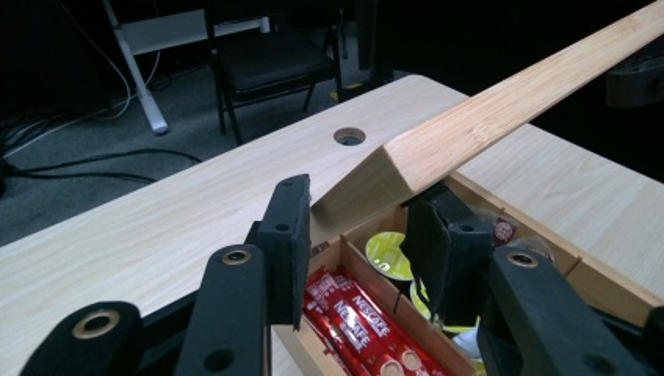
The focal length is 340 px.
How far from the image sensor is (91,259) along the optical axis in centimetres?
36.6

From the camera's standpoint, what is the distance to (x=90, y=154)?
1.50 meters

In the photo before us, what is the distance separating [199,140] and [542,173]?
1453 millimetres

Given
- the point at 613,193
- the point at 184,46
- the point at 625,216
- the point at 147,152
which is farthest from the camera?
the point at 184,46

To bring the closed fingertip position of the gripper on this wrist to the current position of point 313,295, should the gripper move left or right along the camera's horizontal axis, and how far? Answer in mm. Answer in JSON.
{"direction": "left", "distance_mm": 24}

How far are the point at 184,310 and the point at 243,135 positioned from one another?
1.61m

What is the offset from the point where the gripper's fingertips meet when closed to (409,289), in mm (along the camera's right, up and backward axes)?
(50, -70, -148)

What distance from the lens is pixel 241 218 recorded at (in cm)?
40.7

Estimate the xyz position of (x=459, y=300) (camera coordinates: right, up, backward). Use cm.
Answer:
(2.9, -2.5, -7.6)

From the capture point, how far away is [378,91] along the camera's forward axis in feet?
2.07

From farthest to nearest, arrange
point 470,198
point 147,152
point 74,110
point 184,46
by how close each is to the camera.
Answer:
point 184,46 > point 74,110 > point 147,152 > point 470,198

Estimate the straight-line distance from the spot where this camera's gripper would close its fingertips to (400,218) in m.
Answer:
0.22

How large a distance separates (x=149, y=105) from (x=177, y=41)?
0.37 m

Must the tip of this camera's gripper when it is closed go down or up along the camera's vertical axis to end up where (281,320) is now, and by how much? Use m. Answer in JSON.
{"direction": "down", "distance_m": 0.024}

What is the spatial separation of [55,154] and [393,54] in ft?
5.18

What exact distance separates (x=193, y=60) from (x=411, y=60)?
56.78 inches

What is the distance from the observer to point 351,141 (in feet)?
1.72

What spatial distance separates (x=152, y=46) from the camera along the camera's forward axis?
1.71 metres

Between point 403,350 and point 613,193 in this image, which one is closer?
point 403,350

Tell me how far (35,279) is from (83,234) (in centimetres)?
6.3

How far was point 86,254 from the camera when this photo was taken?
1.214ft

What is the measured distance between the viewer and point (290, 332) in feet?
0.81

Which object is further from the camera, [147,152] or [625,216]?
[147,152]

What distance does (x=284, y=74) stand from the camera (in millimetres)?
1162

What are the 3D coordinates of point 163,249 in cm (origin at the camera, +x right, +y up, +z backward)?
(-18.7, -6.8, -37.5)

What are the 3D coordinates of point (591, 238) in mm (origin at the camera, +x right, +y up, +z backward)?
(293, -57, -381)

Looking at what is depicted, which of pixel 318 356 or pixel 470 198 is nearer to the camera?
pixel 318 356
